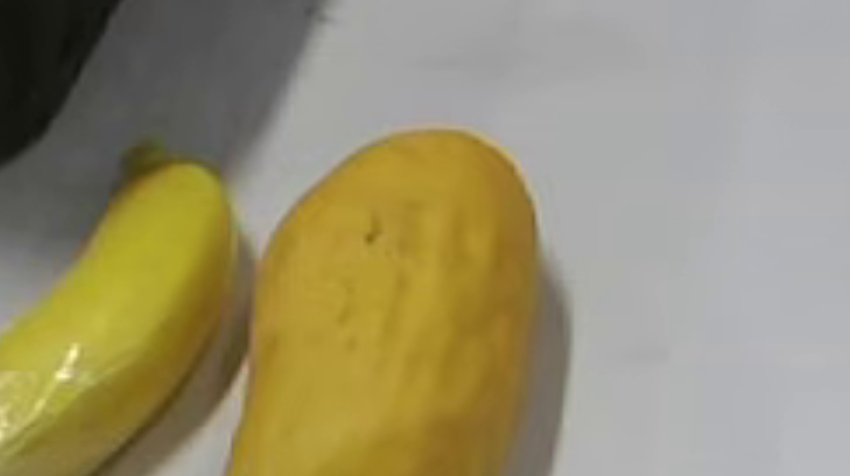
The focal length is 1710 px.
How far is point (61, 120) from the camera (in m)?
0.47
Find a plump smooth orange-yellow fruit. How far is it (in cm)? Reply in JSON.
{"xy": [400, 274], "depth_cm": 36.4}
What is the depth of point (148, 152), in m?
0.45
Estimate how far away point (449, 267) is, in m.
0.37
